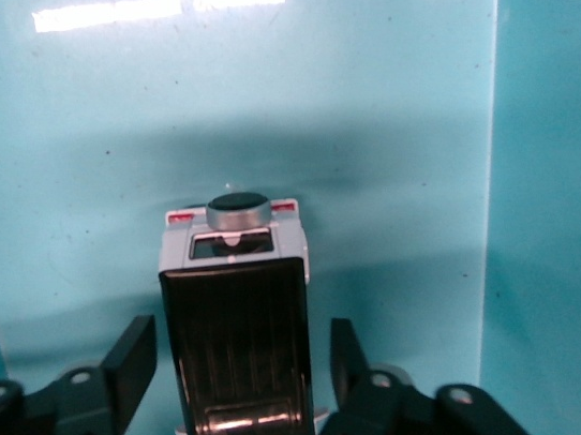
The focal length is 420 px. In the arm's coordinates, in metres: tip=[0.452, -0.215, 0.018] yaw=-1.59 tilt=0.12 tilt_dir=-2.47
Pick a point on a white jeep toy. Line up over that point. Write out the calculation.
White jeep toy: at (237, 330)
Going straight down, the gripper lands at: (245, 337)
Offset right in the picture ~ -0.002 m
Offset up in the picture ~ 0.022 m
Picture right, in the arm's axes = (cos(yaw), sin(yaw)) = (cos(-1.59), sin(-1.59)) = (-0.019, -1.000)
Picture up, in the arm's axes = (-sin(yaw), cos(yaw)) = (1.000, -0.019)
Move = offset right * picture right + offset up * picture up = -0.002 * (-0.019, -1.000) + 0.022 * (1.000, -0.019) = (0.022, 0.002) m
Goal = tip + move = (0.452, -0.215) + (0.022, 0.002) = (0.474, -0.213) m
Length of the move = sqrt(0.022**2 + 0.002**2) = 0.022 m
Lined up before moving (within 0.02 m)? 0.022 >= 0.02, so no
